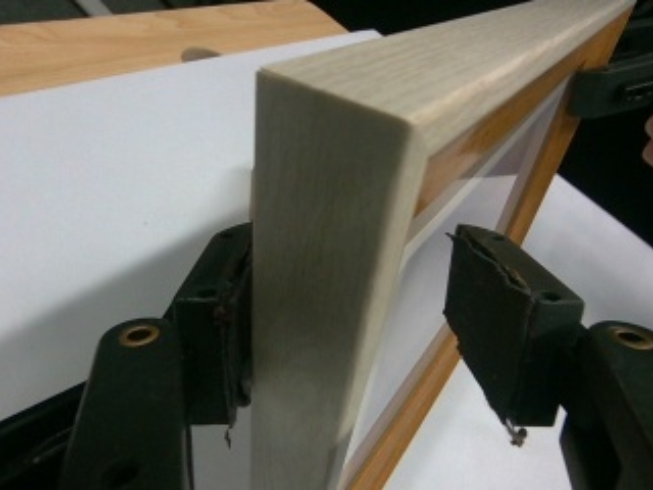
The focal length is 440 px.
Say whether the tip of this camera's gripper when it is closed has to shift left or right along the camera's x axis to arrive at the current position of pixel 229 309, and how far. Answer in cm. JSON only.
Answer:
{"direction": "left", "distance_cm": 2.3}

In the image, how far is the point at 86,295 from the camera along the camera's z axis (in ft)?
0.70

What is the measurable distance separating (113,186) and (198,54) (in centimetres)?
21.4

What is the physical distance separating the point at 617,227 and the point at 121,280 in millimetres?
512

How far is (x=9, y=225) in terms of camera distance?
0.722ft

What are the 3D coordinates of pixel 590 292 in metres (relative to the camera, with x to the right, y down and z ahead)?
(0.234, 0.042, 0.396)

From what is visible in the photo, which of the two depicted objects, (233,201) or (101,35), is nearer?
(233,201)

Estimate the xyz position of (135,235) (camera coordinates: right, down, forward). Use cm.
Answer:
(-10.7, -0.5, 24.6)

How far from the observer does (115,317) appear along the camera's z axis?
0.701ft

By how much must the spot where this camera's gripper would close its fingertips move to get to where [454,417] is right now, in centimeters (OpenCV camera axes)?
(6.7, 9.2, 14.4)

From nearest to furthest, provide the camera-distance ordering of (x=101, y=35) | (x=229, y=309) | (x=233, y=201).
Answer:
(x=229, y=309) → (x=233, y=201) → (x=101, y=35)

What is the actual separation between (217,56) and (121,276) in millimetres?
281

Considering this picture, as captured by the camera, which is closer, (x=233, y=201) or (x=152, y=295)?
(x=152, y=295)

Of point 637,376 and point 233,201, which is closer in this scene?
point 637,376

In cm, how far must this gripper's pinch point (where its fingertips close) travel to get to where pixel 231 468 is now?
13.1

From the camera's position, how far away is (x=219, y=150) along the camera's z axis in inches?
12.46

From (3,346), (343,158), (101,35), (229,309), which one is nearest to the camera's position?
(343,158)

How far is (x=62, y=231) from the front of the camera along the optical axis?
230mm

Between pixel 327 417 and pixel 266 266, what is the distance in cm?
2.8

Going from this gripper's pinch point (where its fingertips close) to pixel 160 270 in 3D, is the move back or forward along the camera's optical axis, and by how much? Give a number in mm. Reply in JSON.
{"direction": "forward", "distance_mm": 125}

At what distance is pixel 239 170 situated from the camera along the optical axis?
0.31 m

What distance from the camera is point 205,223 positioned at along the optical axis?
0.27 m

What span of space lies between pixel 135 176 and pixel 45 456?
0.24m

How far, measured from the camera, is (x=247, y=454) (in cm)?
20.0

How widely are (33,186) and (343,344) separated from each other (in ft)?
0.80

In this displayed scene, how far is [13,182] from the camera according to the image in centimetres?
23.5

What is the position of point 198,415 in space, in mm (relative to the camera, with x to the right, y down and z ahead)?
(-23, 30, 77)
